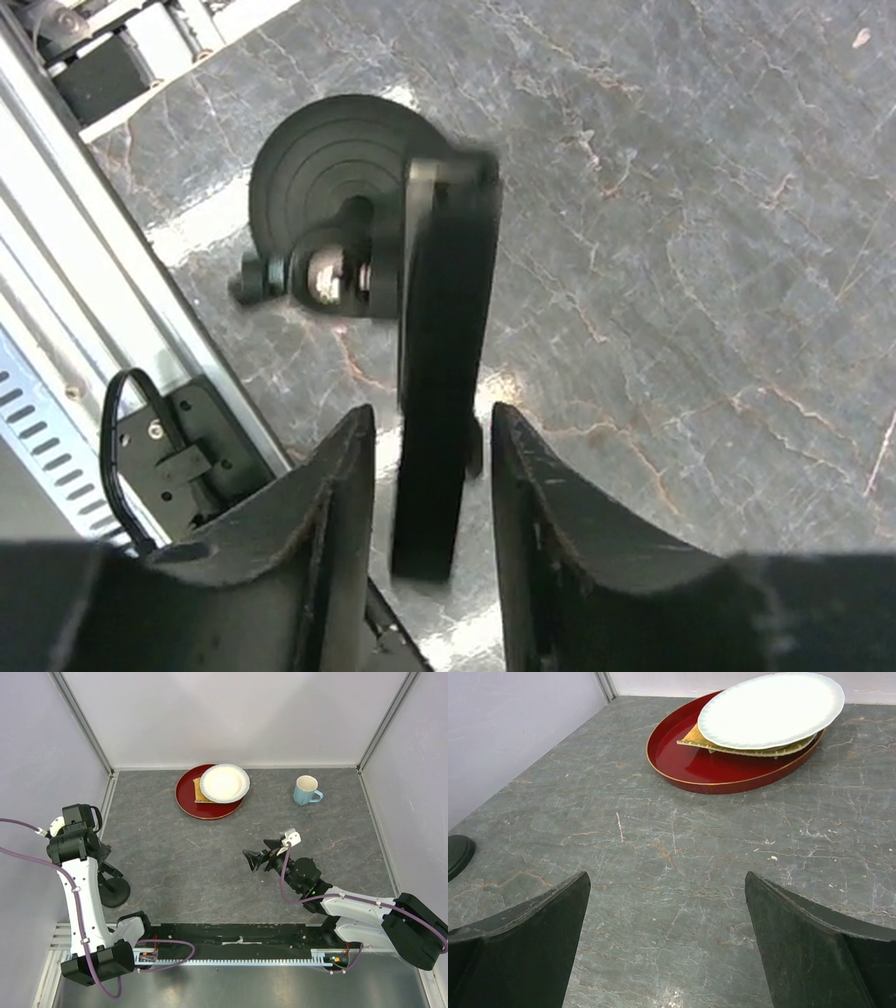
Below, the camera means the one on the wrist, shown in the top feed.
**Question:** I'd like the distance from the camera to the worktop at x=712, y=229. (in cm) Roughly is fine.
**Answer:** 37

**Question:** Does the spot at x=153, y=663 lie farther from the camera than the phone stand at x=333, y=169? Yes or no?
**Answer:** No

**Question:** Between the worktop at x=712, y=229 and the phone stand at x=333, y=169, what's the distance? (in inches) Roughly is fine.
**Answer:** 8

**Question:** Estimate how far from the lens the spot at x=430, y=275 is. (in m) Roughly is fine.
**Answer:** 0.12

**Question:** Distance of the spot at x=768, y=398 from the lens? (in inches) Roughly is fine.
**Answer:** 16

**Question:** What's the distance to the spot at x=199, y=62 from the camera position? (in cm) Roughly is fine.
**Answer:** 34

